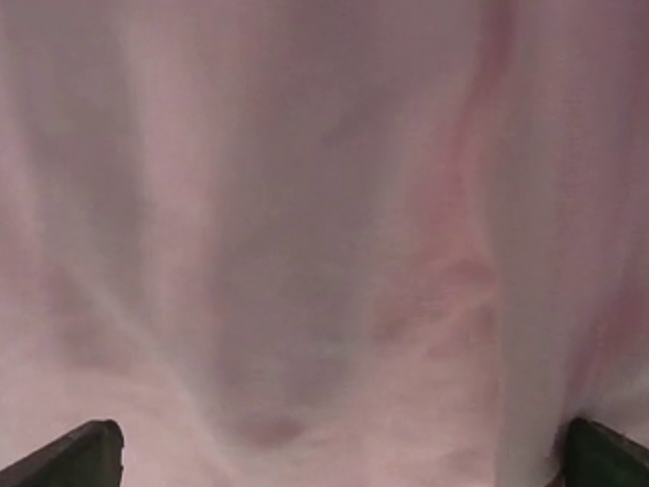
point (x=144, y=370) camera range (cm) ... 17
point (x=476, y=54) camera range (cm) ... 12
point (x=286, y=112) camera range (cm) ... 13
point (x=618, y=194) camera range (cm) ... 12
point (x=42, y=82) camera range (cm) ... 14
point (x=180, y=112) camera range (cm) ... 14
